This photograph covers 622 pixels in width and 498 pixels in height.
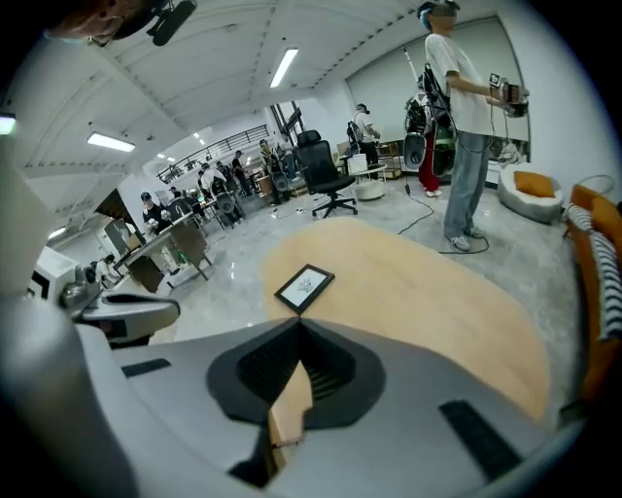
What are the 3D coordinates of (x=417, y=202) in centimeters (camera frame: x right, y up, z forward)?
(138.7, 52.5, 146.4)

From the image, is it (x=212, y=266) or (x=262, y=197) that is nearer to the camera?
(x=212, y=266)

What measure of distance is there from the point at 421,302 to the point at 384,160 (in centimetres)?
328.9

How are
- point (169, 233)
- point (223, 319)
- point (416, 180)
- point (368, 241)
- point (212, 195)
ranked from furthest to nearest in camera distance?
point (212, 195) → point (416, 180) → point (169, 233) → point (223, 319) → point (368, 241)

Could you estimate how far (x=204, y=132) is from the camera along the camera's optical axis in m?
2.93

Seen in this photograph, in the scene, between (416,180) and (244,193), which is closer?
(416,180)

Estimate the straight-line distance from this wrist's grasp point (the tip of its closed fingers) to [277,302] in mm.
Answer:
321

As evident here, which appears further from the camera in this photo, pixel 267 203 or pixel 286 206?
pixel 267 203

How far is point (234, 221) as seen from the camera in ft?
10.31

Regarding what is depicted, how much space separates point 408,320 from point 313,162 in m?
1.99

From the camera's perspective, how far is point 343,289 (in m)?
0.36

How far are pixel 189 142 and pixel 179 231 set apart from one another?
3.61 m

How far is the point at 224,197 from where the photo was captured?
2699 mm

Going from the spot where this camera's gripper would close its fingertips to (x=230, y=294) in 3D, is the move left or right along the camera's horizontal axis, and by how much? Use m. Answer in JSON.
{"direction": "left", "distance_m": 0.642}

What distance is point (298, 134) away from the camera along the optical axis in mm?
1679

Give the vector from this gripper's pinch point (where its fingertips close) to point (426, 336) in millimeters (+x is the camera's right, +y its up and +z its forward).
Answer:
(236, -114, 91)

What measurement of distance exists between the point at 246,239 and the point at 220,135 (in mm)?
3434

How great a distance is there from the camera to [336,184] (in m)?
1.50

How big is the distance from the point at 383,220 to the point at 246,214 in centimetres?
330.0

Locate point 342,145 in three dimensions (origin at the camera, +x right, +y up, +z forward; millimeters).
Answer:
(1093, 2760, 3468)

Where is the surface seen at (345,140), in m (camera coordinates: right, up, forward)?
(1.159, 2.859, 3.369)

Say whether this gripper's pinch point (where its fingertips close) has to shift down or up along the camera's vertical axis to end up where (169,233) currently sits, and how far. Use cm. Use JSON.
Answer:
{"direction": "up", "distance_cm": 17.7}

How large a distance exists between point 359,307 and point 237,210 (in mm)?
3414

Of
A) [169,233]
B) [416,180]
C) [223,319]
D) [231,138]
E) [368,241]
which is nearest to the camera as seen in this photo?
[368,241]

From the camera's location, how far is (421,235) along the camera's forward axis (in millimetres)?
1011

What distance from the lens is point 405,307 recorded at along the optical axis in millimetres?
260

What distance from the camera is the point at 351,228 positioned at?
23.76 inches
